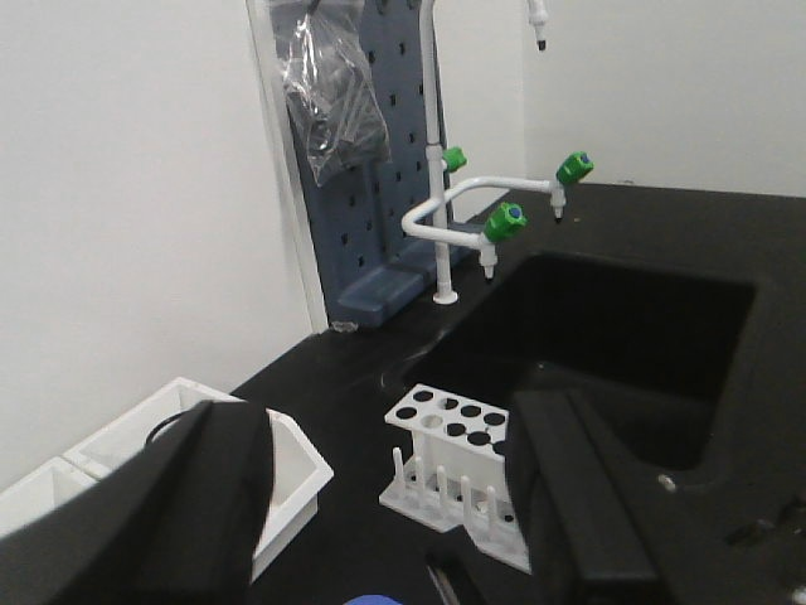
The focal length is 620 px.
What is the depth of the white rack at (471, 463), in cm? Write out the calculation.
Actual size: about 14.1 cm
Opposite edges: (440, 531), (498, 408)
Size in the image = sqrt((498 - 440)^2 + (531 - 408)^2) = 136 px
Depth = focal length * actual size / size in the image = 620 * 14.1 / 136 = 64.3 cm
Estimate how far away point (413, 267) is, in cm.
113.4
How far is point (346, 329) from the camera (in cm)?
103.9
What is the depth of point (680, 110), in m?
1.413
